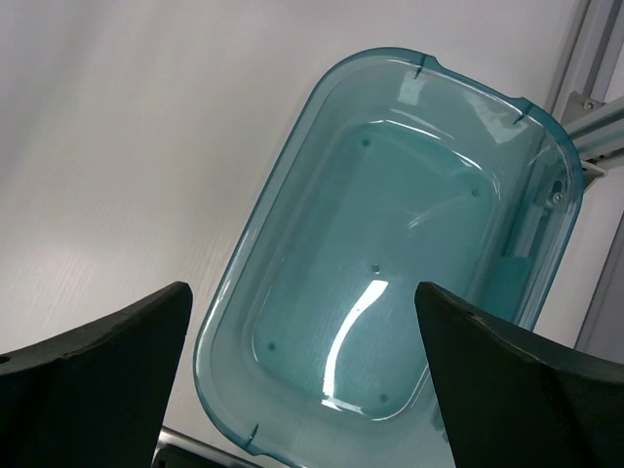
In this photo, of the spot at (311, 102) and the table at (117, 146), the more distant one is the table at (117, 146).
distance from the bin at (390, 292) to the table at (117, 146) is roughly thirty-two centimetres
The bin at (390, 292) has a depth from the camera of forty centimetres.
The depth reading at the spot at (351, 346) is thirty-nine centimetres.
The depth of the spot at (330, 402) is thirty-nine centimetres.
